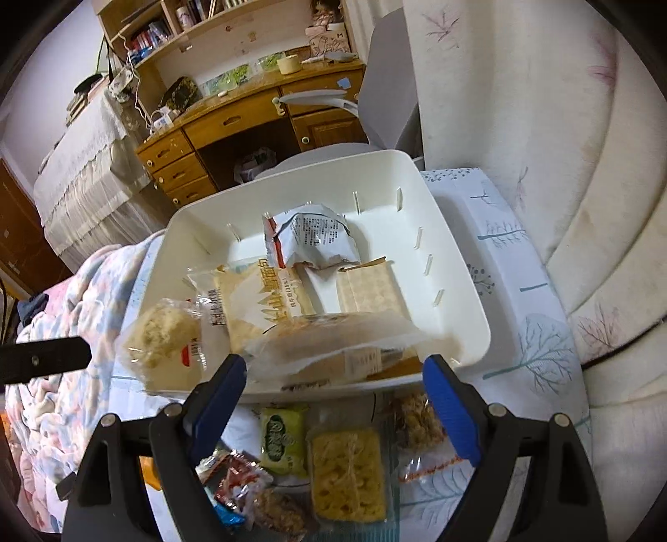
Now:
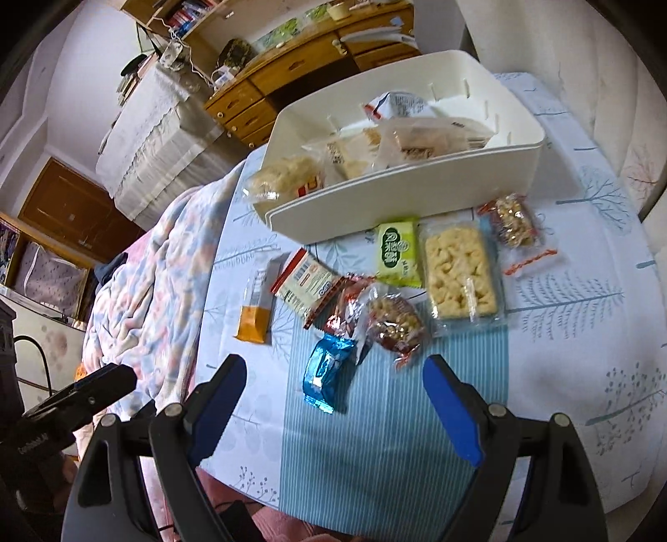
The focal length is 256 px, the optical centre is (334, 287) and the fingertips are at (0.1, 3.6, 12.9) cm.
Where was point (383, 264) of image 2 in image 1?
[266, 456]
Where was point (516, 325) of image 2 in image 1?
[409, 516]
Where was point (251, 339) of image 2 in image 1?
[150, 481]
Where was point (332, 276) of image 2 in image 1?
[219, 450]
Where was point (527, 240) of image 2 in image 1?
[433, 448]
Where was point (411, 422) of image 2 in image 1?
out of view
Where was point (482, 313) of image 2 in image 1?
[368, 521]
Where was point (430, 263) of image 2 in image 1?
[315, 470]
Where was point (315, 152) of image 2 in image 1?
[196, 302]
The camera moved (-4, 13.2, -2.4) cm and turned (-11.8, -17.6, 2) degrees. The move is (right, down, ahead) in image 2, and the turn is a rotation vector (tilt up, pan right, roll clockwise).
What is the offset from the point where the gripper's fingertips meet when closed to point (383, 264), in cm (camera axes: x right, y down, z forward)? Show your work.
Match in image 1: (266, 456)
Lens distortion: too large to triangulate
Estimated depth ≈ 24.6 cm
Right of the camera = (x - centre x) · depth / focal length = (383 - 334) · 24.6 / 256 = 4.7 cm
Down from the camera = (y - centre y) · depth / focal length = (264 - 287) · 24.6 / 256 = -2.2 cm
From the fingertips = (right, down, depth) - fingertips = (4.7, -2.2, 24.6) - (0.1, 3.6, 12.9) = (4.6, -5.8, 11.7) cm
Between the fingers? no
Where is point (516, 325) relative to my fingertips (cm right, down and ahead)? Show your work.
Match in image 1: (409, 516)
Lens distortion: too large to triangulate
Estimated depth ≈ 18.2 cm
Right of the camera ≈ 15.9 cm
Down from the camera ≈ 3.3 cm
From the fingertips = (right, down, depth) - fingertips = (15.9, 3.3, 18.2) - (0.1, 3.6, 12.9) = (15.8, -0.3, 5.3) cm
Between the fingers? no
